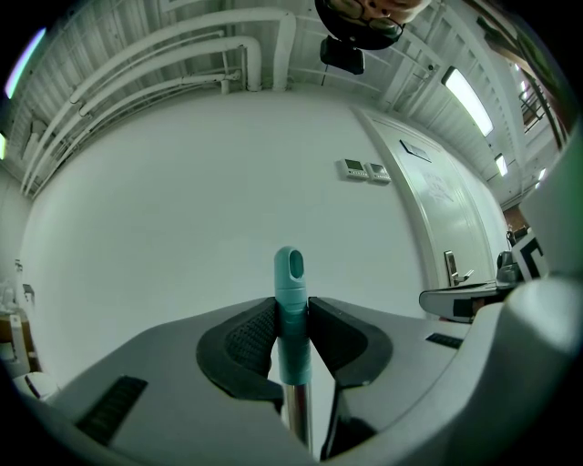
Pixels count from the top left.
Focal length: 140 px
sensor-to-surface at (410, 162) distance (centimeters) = 57.6
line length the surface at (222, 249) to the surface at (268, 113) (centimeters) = 66.8
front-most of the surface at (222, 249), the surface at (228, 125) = surface at (222, 249)
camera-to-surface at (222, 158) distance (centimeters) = 40.3
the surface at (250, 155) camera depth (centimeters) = 42.1
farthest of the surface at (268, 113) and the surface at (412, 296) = surface at (268, 113)
